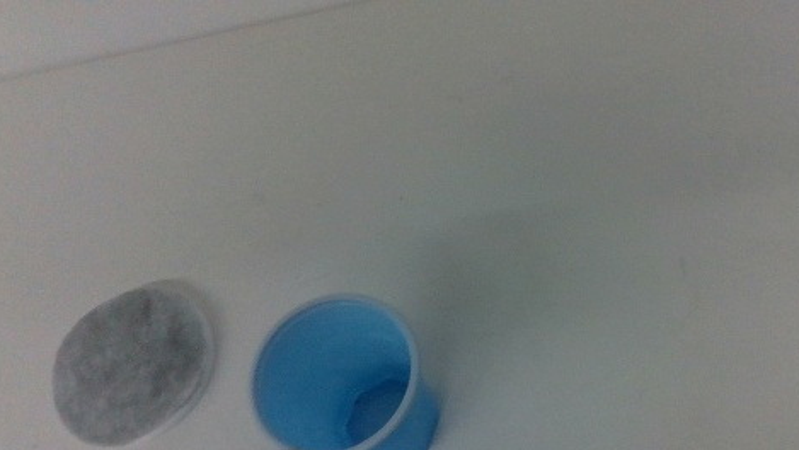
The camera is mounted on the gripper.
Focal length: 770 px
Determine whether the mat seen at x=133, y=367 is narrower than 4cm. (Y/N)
N
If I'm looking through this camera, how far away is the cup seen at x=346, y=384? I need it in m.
About 0.365m.
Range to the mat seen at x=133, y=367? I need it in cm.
About 41.4cm.
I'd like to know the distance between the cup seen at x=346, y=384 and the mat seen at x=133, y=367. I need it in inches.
That's roughly 5.2in.
